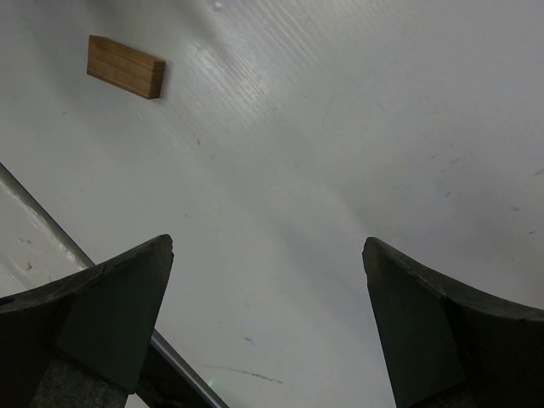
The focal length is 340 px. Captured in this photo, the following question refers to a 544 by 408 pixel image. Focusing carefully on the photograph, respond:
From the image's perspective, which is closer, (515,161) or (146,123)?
(515,161)

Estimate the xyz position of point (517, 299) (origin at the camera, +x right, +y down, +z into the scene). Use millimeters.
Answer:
(173, 70, 239)

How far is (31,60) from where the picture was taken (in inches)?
11.48

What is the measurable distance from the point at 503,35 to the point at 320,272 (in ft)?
0.66

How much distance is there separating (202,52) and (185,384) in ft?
1.13

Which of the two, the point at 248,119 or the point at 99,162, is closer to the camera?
the point at 248,119

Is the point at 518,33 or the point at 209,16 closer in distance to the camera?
the point at 518,33

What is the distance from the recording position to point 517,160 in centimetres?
21.0

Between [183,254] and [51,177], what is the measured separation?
0.518ft

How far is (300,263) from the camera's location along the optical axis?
0.28 m

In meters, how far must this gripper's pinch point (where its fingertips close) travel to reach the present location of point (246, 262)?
0.15

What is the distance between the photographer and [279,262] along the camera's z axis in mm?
287

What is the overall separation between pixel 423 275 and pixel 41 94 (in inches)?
13.82

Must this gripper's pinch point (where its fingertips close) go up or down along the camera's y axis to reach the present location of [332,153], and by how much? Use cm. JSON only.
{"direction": "up", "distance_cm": 5.4}

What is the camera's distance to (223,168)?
27.3 cm

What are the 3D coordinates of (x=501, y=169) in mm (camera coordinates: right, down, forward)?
(144, -21, 214)

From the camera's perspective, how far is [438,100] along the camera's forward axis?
0.21 metres

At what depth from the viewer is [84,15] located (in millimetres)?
262

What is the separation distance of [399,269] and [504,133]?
159mm

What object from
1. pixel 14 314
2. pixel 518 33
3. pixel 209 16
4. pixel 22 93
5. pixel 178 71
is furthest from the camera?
pixel 22 93

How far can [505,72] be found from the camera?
196mm

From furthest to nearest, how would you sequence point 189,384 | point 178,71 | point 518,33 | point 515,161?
point 189,384 → point 178,71 → point 515,161 → point 518,33

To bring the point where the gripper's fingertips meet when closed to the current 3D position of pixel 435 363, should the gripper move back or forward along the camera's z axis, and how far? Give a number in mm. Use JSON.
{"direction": "back", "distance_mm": 69}

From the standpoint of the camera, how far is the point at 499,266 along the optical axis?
23.5 centimetres

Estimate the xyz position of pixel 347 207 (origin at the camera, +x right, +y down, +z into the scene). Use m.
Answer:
(0.052, 0.004, 0.253)

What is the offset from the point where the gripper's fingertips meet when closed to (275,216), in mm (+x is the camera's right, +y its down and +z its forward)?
(3, -7, 124)

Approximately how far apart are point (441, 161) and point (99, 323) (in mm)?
215
